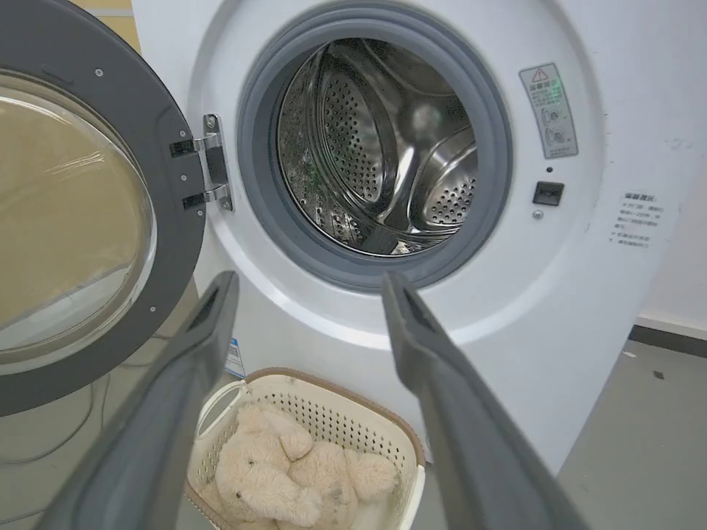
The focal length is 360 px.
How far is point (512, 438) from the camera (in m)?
0.06
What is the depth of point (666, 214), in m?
0.28
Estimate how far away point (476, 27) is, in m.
0.31
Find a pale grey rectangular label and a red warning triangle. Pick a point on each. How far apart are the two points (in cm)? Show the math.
Pale grey rectangular label: at (548, 110), depth ≈ 30.9 cm
Red warning triangle: at (540, 73), depth ≈ 30.0 cm
Gap across the image ≈ 3.0 cm
Depth gap = 30.9 − 30.0 = 0.9 cm
Distance = √(gap across the image² + depth gap²) = √(3.0² + 0.9²) = 3.1 cm
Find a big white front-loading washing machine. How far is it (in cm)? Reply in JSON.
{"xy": [570, 294], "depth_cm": 35.2}
